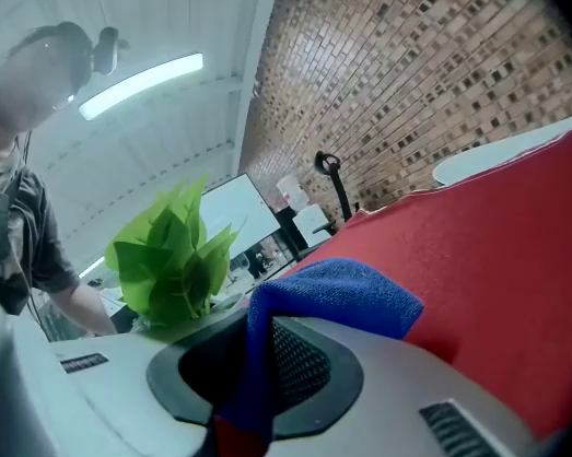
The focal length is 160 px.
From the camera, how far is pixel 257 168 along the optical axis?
303.7cm

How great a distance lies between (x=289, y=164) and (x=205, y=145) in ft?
6.674

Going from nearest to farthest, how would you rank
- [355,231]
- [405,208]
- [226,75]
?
1. [405,208]
2. [355,231]
3. [226,75]

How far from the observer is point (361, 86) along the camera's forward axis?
97.6 cm

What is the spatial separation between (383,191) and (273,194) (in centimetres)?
205.6

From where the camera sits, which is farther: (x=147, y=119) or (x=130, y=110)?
(x=147, y=119)

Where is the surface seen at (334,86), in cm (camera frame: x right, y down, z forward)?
(43.8, -116.6, 112.4)

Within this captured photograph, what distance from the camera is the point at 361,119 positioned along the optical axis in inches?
45.37

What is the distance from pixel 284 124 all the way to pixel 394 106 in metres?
1.267

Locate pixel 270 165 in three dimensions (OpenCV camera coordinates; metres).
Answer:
(-0.237, -1.044, 2.627)

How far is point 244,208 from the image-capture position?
2196 mm

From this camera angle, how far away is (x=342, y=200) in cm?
105.6

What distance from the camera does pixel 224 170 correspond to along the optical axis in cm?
438.0

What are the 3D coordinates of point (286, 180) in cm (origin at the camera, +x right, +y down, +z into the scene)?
(0.8, -61.0, 207.8)

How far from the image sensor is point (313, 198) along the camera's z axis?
7.367 feet

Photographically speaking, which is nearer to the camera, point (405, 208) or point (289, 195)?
point (405, 208)

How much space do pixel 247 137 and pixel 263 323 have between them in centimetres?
310.8

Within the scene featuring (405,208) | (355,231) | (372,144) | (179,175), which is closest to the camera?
(405,208)

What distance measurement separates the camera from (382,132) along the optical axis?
3.591 ft

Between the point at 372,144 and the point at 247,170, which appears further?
the point at 247,170

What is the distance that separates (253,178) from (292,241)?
1.804m

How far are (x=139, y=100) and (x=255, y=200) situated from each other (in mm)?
2047

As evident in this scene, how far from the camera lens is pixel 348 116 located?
1.215 m
